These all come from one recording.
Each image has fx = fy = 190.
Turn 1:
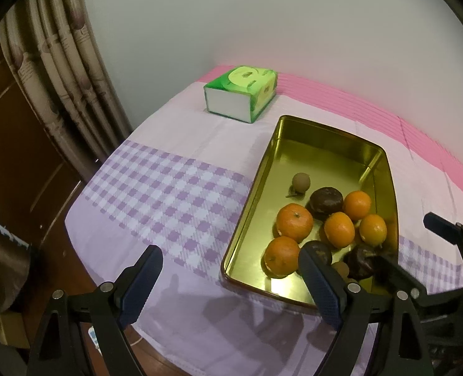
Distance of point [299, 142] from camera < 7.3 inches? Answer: No.
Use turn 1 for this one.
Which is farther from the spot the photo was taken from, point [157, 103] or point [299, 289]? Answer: Point [157, 103].
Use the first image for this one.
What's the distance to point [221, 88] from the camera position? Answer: Approximately 11.7 inches.
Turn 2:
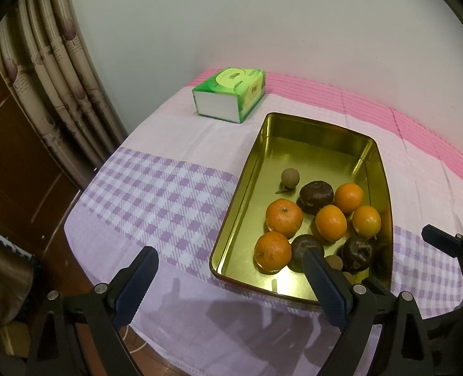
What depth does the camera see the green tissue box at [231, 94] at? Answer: Approximately 11.4 inches.
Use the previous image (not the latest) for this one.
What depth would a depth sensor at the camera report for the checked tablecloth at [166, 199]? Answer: Approximately 9.5 inches.
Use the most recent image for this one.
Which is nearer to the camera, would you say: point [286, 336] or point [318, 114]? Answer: Point [286, 336].
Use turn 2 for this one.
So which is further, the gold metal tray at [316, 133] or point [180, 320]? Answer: The gold metal tray at [316, 133].
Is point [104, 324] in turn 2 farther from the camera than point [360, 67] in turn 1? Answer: No.
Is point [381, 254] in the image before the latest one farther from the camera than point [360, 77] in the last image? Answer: No.
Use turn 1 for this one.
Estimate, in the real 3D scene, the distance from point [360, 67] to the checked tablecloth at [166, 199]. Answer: Approximately 20.9 inches.
